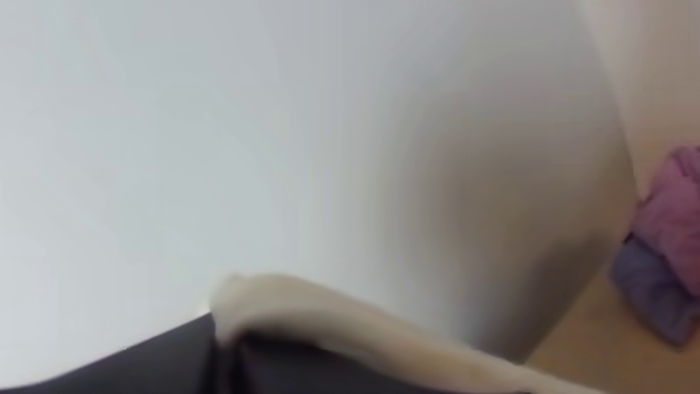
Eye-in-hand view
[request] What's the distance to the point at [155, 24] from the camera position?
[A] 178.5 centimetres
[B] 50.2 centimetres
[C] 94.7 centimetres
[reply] B
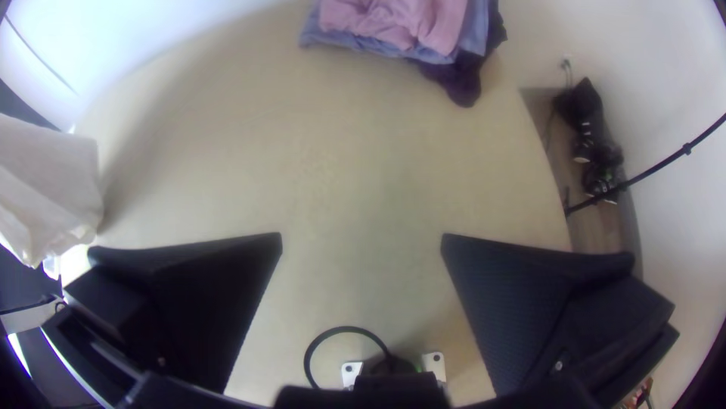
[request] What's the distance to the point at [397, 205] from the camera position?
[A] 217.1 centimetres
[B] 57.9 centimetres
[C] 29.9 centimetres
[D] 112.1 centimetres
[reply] C
